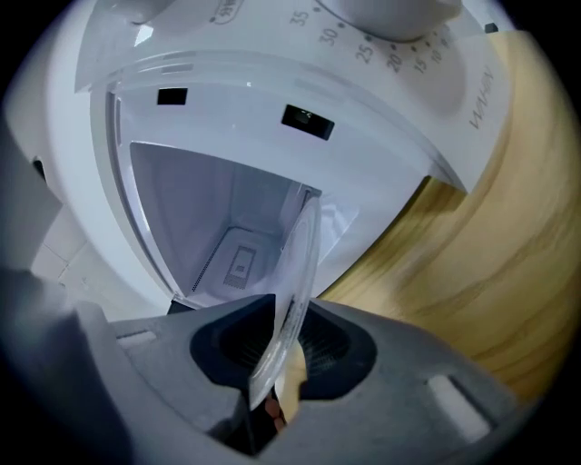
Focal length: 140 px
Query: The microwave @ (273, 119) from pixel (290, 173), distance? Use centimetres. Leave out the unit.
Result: 2.9
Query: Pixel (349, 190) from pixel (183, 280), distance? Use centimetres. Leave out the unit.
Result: 28.6
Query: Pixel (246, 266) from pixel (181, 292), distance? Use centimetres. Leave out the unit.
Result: 18.5
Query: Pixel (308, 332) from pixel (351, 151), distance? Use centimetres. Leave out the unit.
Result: 11.8
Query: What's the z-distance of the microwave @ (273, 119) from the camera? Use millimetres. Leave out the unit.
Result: 56
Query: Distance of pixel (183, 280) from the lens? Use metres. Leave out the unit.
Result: 0.206
